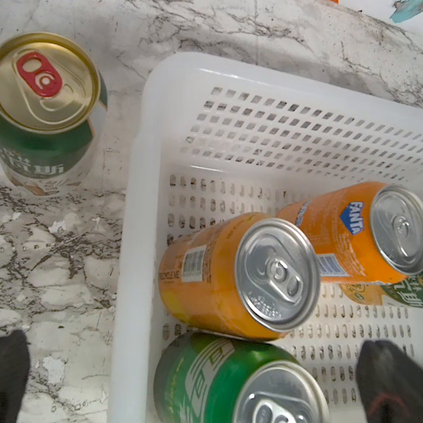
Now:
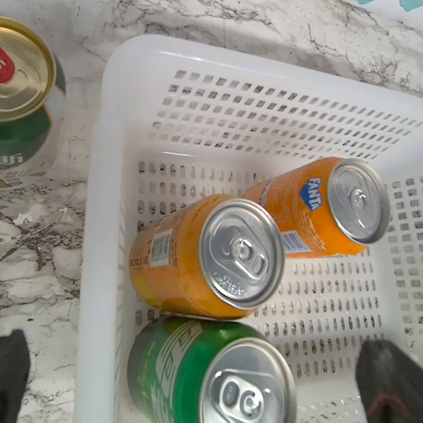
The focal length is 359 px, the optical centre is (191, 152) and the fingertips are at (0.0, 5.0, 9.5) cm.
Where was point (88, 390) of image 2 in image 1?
[121, 403]
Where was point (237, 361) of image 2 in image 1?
[270, 384]
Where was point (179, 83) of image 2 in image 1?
[214, 100]
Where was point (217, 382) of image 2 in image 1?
[250, 405]
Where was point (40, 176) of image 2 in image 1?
[75, 186]
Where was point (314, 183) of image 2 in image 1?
[355, 207]
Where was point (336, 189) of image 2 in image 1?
[378, 214]
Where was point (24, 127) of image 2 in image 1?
[67, 139]
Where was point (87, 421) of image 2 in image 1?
out of view
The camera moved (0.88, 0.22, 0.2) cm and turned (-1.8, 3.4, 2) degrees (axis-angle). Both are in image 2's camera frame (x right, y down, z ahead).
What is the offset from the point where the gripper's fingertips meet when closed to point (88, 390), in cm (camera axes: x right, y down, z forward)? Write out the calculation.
Same point in image 1: (121, 403)
Lens distortion: small
With the camera's turn undone = (121, 403) rotated by (1.8, -3.4, -2) degrees = (109, 392)
Shift in x = 109 - 88 = 21 px
Pixels from centre = 109 - 191 = -82 px
Depth = (focal length * move right - pixels from centre * move ahead) / shift = (359 * 0.88 - (-82) * 0.2) / 21 = (315.92 - (-16.4)) / 21 = 332.32 / 21 = 15.8 cm
Right of the camera ≈ -4.6 cm
Down from the camera ≈ 9.8 cm
From the fingertips = (right, down, depth) - fingertips = (-4.6, 9.8, 15.8) - (0.0, 5.0, 9.5) = (-4.6, 4.8, 6.3) cm
If I closed now, would that point be between the fingertips? no
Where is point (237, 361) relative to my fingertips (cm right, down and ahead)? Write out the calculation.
Same point in image 1: (270, 384)
Lens distortion: small
With the camera's turn undone = (270, 384) rotated by (1.8, -3.4, -2) degrees = (254, 363)
Shift in x = 254 - 237 = 17 px
Pixels from centre = 254 - 191 = 63 px
Depth = (focal length * move right - pixels from centre * move ahead) / shift = (359 * 0.88 - 63 * 0.2) / 17 = (315.92 - 12.6) / 17 = 303.32 / 17 = 17.8 cm
Right of the camera ≈ 2.3 cm
Down from the camera ≈ 9.7 cm
From the fingertips = (right, down, depth) - fingertips = (2.3, 9.7, 17.8) - (0.0, 5.0, 9.5) = (2.3, 4.7, 8.3) cm
If I closed now, would that point be between the fingertips? no
